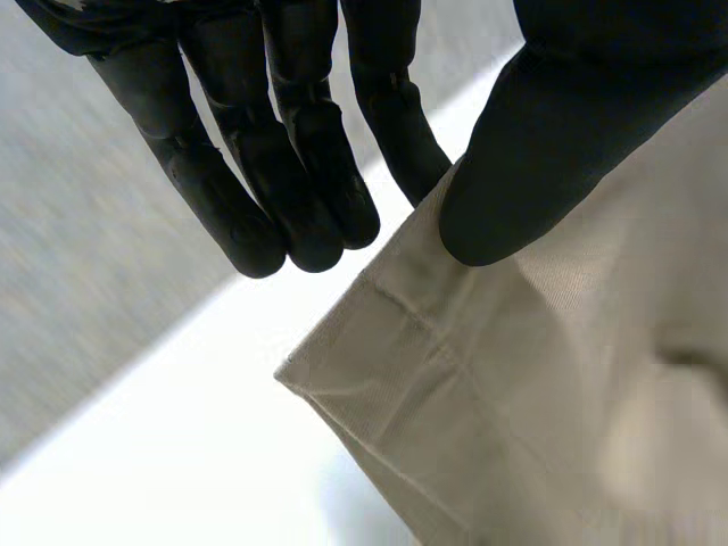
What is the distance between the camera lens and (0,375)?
1.771 ft

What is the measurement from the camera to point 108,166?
55.7 centimetres

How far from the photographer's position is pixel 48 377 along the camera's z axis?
0.568 m

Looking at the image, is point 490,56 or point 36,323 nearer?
point 36,323

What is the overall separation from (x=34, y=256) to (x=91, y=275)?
6.4 centimetres

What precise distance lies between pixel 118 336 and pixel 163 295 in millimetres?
78

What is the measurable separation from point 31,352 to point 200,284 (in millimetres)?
218

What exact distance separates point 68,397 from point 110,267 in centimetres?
18.2

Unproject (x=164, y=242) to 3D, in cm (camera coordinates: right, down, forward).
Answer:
(-27.6, -4.7, 61.2)

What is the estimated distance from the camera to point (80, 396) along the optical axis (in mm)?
594

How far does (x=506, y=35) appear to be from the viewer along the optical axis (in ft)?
2.869

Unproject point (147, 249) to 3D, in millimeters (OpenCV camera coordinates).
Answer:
(-295, -37, 602)

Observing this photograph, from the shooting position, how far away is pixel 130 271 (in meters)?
0.596

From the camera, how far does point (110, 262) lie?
1.906 ft

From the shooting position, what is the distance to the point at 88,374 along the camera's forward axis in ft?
1.948

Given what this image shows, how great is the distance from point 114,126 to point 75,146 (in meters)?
0.050

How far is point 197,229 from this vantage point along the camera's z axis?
632 mm

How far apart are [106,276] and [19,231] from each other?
4.15 inches

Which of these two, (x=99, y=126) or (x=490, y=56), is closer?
(x=99, y=126)

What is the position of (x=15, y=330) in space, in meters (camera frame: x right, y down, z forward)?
(-0.425, 0.065, 0.538)
